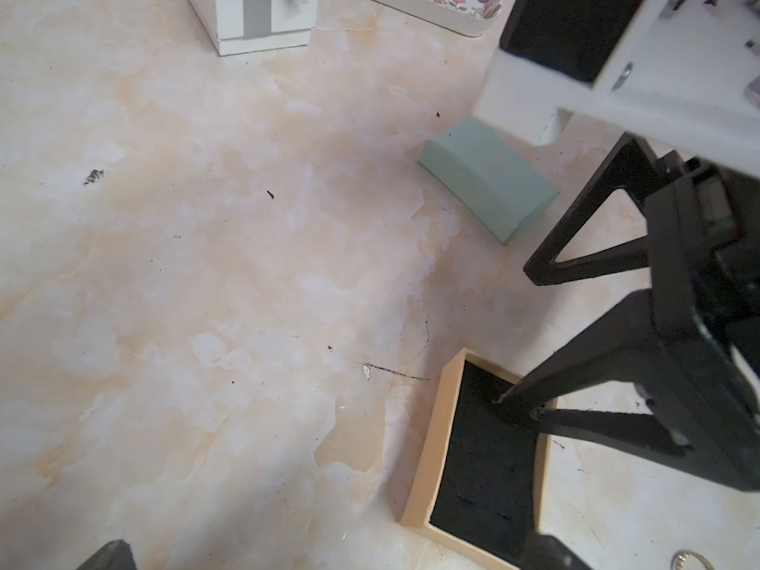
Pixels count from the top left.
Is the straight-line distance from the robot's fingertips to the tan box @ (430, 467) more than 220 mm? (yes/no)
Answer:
No.
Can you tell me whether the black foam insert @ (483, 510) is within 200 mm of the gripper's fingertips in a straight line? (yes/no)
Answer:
Yes.
